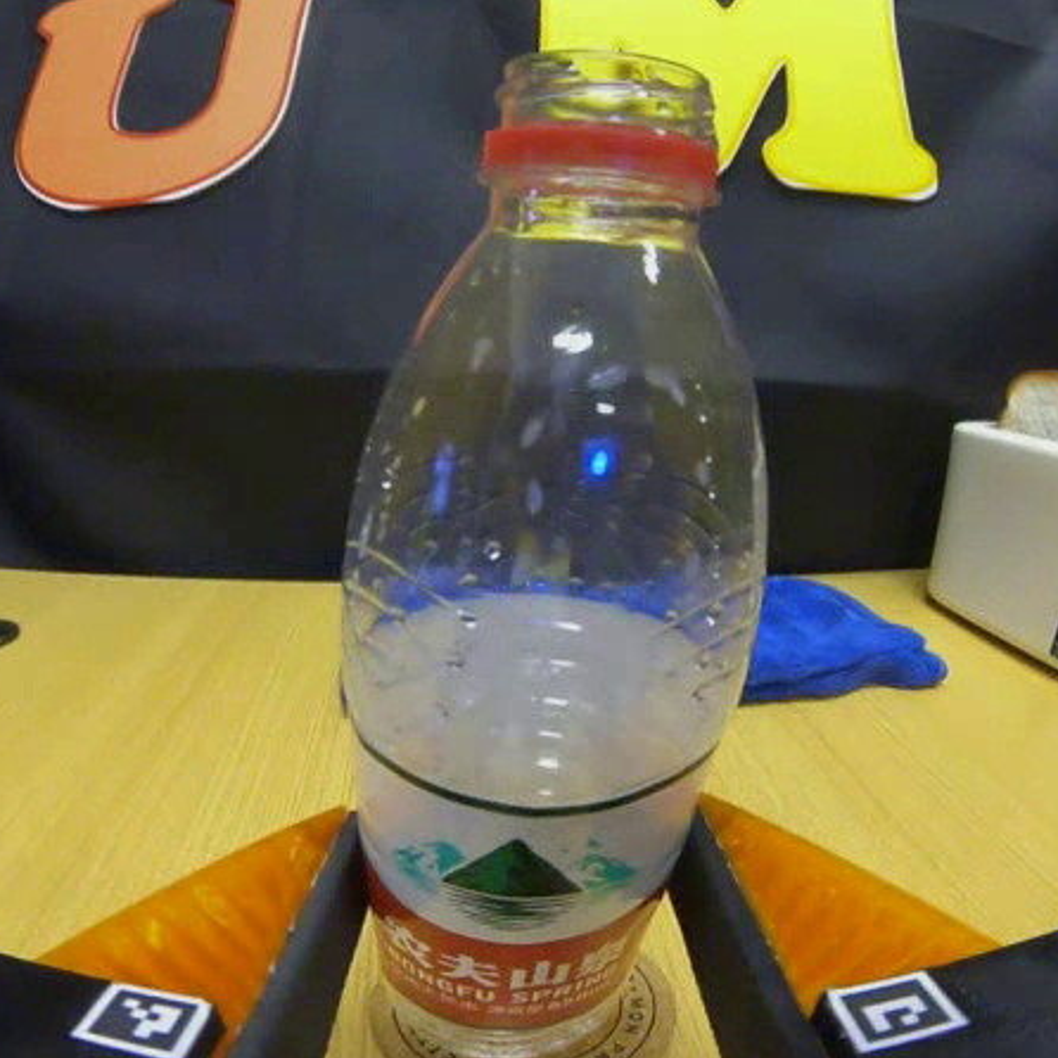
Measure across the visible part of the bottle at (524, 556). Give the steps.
True size ≈ 5.4 cm
Edges: (348, 551), (763, 565)
Size in the image = √((763 − 348)² + (565 − 551)²) = 415 px
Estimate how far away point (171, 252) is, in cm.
47.5
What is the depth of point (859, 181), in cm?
48.7
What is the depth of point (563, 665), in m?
0.09
